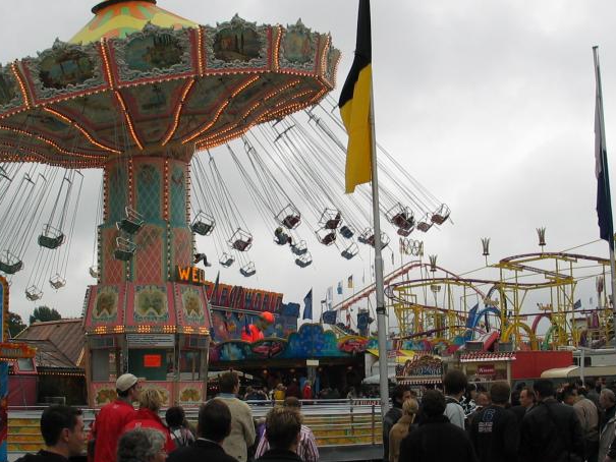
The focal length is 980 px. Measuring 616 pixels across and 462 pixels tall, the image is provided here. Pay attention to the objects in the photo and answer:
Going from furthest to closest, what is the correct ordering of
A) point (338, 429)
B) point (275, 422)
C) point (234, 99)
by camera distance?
point (234, 99) > point (338, 429) > point (275, 422)

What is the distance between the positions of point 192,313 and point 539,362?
16269 millimetres

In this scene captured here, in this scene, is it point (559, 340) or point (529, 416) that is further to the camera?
point (559, 340)

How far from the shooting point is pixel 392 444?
1092 cm

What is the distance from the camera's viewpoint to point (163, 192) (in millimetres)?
26350

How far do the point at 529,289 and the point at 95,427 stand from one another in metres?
51.6

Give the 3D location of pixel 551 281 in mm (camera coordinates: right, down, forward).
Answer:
(14433, 2990, 57735)

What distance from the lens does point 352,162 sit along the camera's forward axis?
15419 millimetres

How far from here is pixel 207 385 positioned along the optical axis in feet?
91.5

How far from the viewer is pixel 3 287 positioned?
15.7m

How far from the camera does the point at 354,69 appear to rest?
15682mm

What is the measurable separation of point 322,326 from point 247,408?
3084 centimetres

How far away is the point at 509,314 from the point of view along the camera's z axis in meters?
59.4

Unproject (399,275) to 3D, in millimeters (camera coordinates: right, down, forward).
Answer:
(6376, 3085, 67942)

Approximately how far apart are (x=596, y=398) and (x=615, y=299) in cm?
525

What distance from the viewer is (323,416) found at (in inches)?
765

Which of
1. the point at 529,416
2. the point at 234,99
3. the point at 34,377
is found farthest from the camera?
the point at 34,377

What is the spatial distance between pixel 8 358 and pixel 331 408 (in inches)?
284

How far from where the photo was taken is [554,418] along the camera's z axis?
8.84m

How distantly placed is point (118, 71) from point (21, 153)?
263 inches

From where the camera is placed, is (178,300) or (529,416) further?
(178,300)

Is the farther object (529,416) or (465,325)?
(465,325)

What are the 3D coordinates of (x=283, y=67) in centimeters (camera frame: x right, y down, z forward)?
(-58, -387, 2338)
